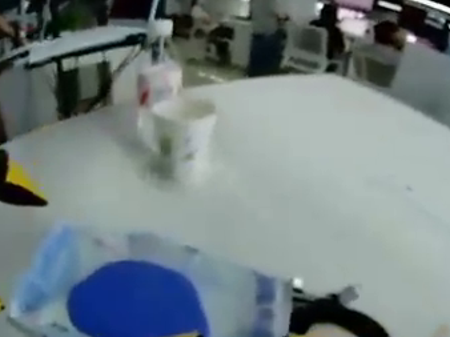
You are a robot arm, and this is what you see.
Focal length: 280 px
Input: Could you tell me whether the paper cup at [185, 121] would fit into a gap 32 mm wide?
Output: nope
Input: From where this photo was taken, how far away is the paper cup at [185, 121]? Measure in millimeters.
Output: The camera is 270 mm from the paper cup at [185, 121].
